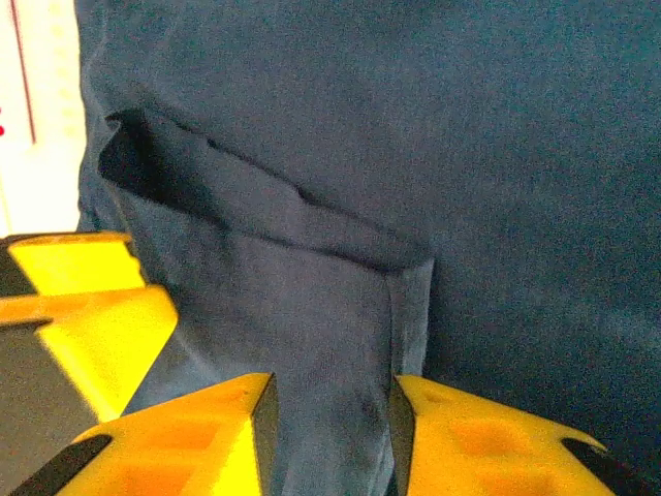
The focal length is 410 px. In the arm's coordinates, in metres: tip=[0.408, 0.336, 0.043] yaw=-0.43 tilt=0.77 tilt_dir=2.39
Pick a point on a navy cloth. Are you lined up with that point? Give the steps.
Navy cloth: at (358, 188)
Going straight down, the gripper lands at: (375, 367)
Gap right in the picture: about -0.011 m
Gap up in the picture: about 0.045 m
Picture right, in the arm's axes = (cos(yaw), sin(yaw)) = (cos(-0.43), sin(-0.43)) = (0.909, -0.417)
Picture up, in the arm's axes = (-sin(yaw), cos(yaw)) = (0.417, 0.909)
Move = gap right * picture right + gap up * picture up = -0.011 * (0.909, -0.417) + 0.045 * (0.417, 0.909) = (0.009, 0.045) m
Goal = tip + move = (0.408, 0.336) + (0.009, 0.045) = (0.417, 0.381) m
Distance to move = sqrt(0.009^2 + 0.045^2) = 0.046 m
Lined up (within 0.02 m)? 0.046 >= 0.02, so no
